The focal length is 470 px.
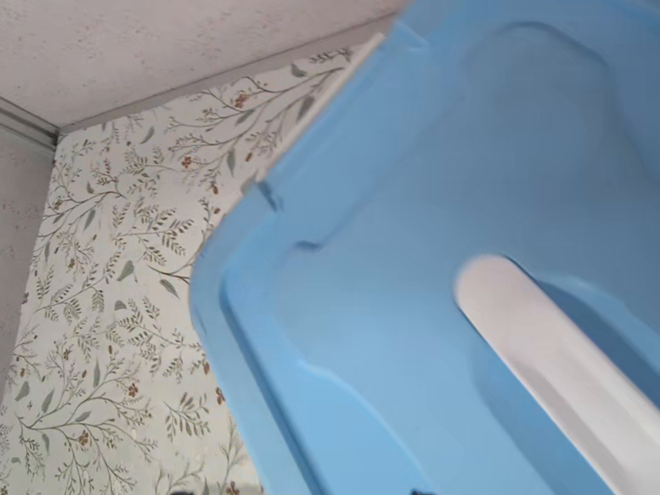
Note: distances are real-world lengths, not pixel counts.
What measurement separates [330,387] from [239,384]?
1.87 inches

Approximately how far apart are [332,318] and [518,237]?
7.8cm

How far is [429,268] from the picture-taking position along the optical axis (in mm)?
186

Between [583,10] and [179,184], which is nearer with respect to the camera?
[583,10]

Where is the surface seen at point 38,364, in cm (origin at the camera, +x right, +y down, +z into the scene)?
(-38.6, 14.4, 60.0)

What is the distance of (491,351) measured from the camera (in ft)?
0.55

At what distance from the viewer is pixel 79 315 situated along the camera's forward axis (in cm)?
58.1

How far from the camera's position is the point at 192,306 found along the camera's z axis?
9.46 inches

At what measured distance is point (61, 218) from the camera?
2.157ft

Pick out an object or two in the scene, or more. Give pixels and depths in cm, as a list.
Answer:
- blue lid [583,191]: 16.6 cm
- white handle [620,440]: 14.4 cm

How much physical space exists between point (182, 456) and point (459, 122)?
1.306ft

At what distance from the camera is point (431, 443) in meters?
0.17

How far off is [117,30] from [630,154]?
54.8 centimetres

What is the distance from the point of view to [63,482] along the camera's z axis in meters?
0.52

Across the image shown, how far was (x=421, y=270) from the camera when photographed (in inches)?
7.39

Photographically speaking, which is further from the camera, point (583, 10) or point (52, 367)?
point (52, 367)

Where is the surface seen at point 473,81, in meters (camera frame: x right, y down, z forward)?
(0.058, -0.064, 0.197)

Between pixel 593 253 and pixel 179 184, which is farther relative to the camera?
pixel 179 184
